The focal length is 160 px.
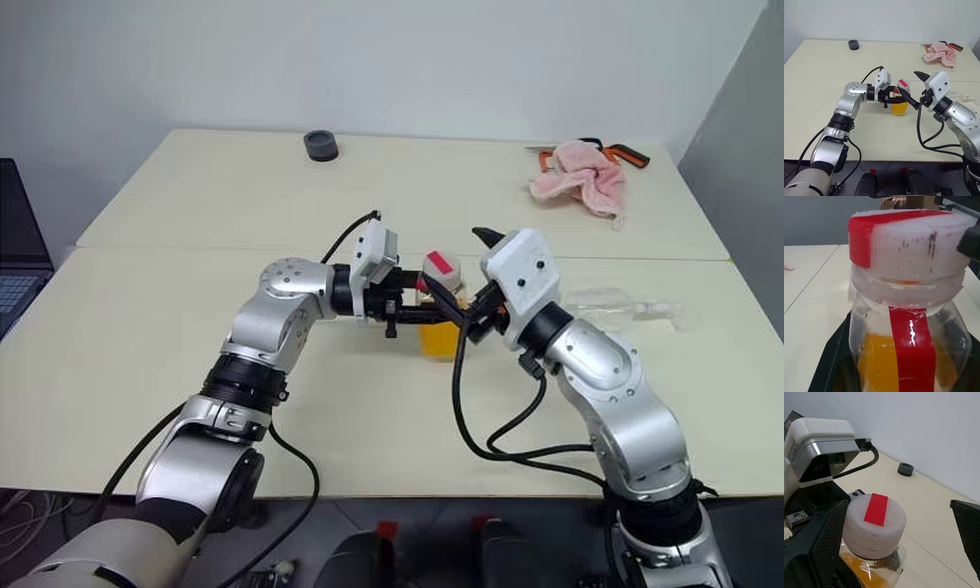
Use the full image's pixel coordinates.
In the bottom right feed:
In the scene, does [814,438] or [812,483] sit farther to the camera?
[812,483]

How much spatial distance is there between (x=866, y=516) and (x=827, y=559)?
1.52 inches

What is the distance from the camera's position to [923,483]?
642 millimetres

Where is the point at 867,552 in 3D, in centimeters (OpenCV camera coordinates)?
(-0.9, 4.0, 10.2)

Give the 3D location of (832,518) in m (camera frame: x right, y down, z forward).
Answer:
(-0.023, 0.014, 0.076)

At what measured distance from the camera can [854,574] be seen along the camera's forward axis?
0.353 ft

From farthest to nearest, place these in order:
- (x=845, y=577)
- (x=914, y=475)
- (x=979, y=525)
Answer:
(x=914, y=475), (x=845, y=577), (x=979, y=525)

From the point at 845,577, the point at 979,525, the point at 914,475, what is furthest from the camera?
the point at 914,475

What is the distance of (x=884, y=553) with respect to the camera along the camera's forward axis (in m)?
0.104

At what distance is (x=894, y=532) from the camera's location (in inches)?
3.83

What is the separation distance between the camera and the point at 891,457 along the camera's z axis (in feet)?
2.561

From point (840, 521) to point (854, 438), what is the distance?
0.219ft

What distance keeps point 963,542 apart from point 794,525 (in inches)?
4.51

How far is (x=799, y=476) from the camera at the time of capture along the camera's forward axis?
117mm

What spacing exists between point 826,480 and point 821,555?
0.331ft

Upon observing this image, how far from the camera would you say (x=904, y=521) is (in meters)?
0.107

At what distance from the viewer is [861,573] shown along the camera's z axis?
0.349ft

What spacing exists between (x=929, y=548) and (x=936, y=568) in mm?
47

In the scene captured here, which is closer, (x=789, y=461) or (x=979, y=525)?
(x=979, y=525)

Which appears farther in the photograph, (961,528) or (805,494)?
(805,494)

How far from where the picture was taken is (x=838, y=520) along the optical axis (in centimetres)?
8.5

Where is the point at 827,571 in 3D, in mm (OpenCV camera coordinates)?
(-23, 35, 69)

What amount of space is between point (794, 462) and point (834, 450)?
0.104 feet
